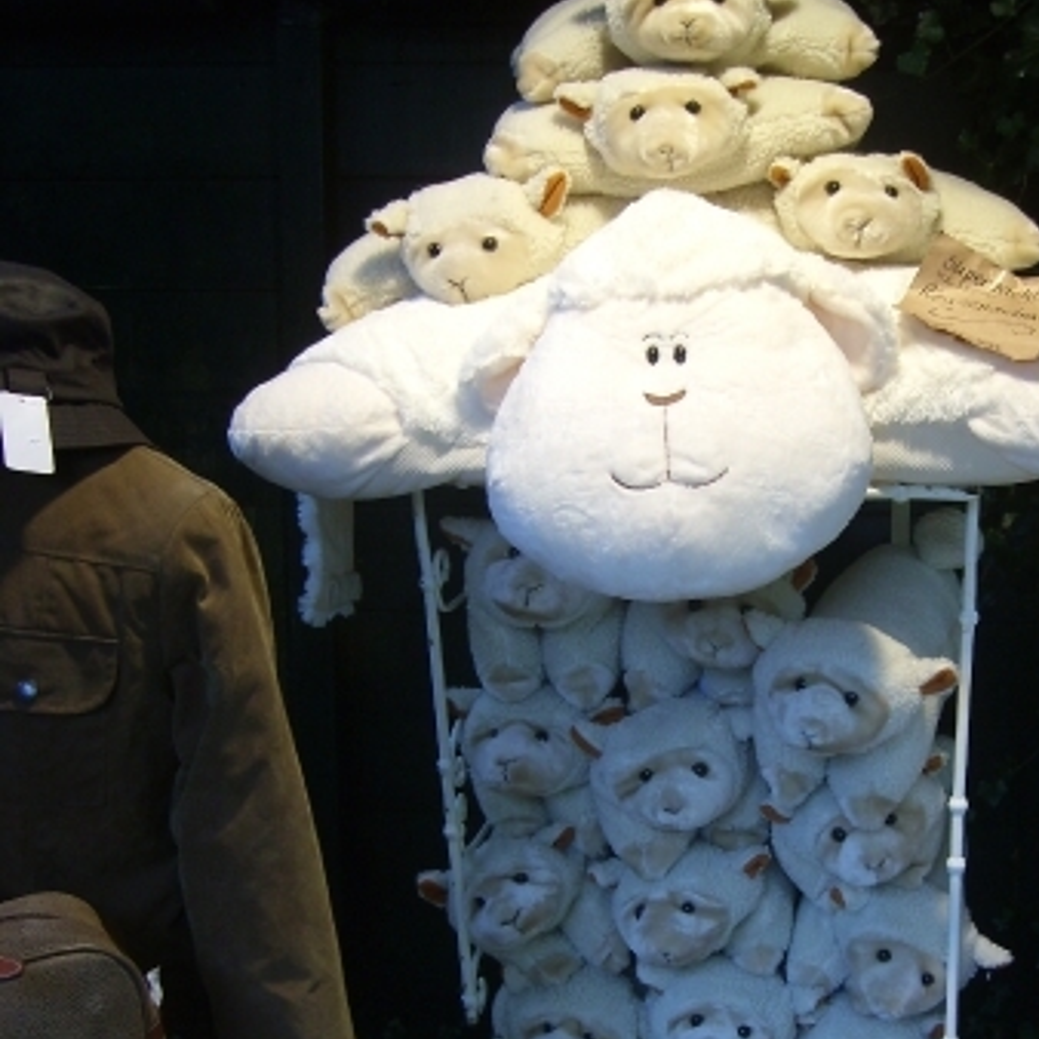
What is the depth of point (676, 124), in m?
1.768
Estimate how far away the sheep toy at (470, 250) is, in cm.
182.7
